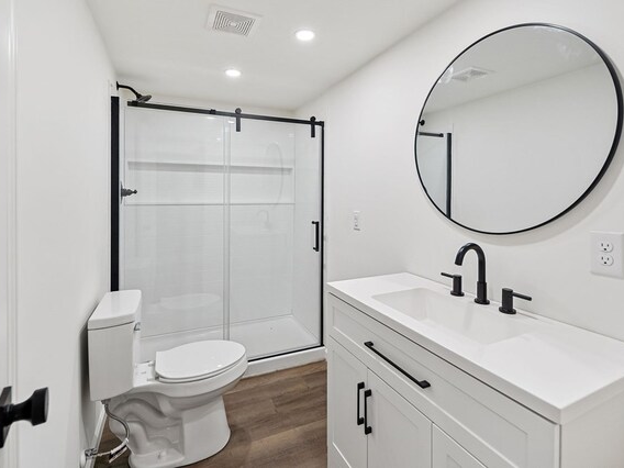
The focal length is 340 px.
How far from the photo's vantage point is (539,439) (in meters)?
0.76

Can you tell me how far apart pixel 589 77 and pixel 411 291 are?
1.02m

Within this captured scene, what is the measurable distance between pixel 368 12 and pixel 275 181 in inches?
65.5

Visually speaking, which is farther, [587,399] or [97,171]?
[97,171]

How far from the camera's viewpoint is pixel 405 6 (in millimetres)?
1642

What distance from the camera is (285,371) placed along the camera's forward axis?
2.70 meters

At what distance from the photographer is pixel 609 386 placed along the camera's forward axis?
82cm

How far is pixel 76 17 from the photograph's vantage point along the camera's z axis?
1.41 m

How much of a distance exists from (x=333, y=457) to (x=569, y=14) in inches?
80.0

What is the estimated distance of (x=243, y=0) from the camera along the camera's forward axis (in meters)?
1.61

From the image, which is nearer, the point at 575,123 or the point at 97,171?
the point at 575,123

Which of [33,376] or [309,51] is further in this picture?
[309,51]

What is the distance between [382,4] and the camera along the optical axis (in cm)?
164

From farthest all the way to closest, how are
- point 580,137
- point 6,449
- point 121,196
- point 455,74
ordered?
point 121,196
point 455,74
point 580,137
point 6,449

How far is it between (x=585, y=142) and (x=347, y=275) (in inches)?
66.2

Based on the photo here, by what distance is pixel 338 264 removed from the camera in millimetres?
2721

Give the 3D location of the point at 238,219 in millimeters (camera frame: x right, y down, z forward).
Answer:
(-646, -130, 2976)

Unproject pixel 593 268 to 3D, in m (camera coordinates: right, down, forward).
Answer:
(0.94, 0.12, 1.15)

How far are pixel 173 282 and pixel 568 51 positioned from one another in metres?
2.87

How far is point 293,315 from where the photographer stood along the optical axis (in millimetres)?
3225

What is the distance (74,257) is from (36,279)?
0.42m

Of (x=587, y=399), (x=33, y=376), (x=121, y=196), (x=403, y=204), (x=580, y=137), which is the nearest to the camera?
(x=587, y=399)

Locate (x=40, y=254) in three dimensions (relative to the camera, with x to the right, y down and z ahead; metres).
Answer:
(-0.82, 0.06, 1.01)
